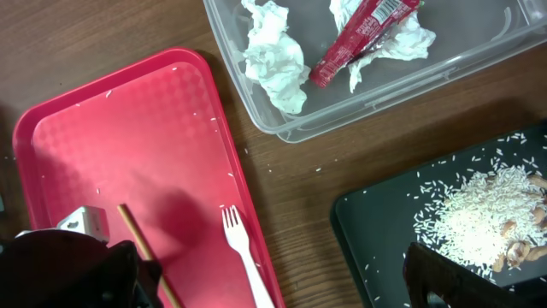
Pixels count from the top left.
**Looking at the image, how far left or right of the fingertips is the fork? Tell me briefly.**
Estimate: 1.8 in left.

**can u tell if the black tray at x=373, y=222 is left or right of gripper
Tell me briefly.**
Right!

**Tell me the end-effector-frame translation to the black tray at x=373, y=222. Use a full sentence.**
Move the gripper 4.5 in right, 5.1 in down and 7.2 in forward.

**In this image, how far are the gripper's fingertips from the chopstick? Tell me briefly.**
About 12.5 in.

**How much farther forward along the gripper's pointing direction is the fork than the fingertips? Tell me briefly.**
About 7.6 in along the axis.

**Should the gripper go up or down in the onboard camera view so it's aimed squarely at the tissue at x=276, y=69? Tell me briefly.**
Go up.

